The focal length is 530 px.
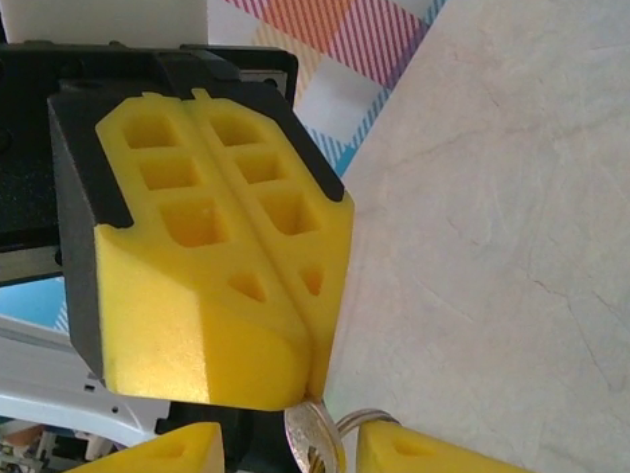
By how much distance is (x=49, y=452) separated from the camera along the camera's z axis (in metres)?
3.321

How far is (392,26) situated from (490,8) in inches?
6.49

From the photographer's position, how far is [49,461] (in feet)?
10.830

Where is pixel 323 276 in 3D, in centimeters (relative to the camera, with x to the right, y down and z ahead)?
(0.1, 0.7, 8.9)

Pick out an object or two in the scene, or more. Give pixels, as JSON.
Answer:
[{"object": "key", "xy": [312, 441]}]

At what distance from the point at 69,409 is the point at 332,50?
0.486 m

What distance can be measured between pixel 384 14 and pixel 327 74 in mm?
95

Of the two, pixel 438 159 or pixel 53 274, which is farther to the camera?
pixel 438 159

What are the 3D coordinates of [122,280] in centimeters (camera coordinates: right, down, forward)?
(-3.0, 0.7, 8.1)

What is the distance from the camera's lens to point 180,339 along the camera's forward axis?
0.273 feet

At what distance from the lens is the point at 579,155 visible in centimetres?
34.8

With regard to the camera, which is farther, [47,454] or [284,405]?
[47,454]

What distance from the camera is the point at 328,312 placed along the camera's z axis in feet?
0.278

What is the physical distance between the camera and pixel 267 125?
4.42 inches

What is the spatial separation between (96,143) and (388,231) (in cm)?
44.1

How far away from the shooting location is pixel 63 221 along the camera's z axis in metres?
0.103

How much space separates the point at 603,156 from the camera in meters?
0.331

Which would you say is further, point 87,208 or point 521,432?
point 521,432
